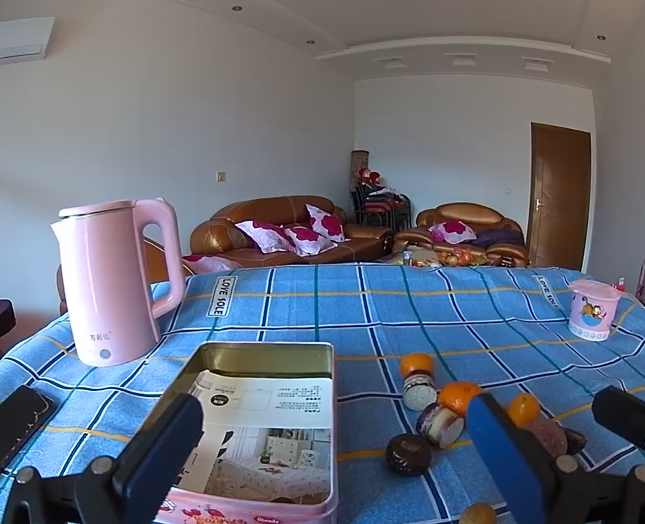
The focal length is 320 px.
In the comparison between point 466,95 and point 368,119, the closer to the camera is point 466,95.
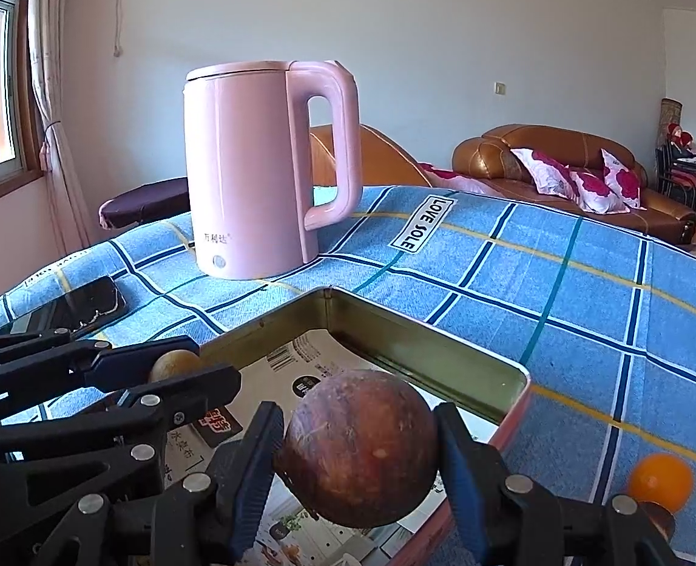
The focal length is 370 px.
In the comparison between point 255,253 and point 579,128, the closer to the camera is point 255,253.
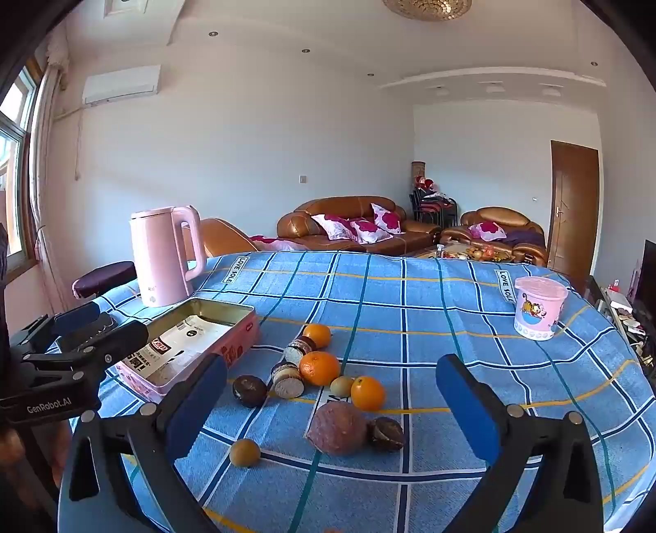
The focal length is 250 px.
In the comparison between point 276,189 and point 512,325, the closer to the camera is point 512,325.
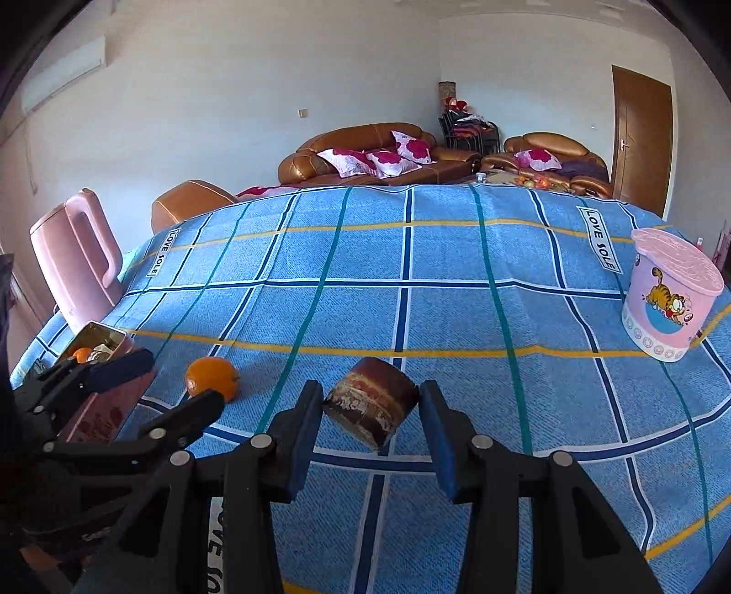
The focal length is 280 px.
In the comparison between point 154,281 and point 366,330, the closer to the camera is point 366,330.
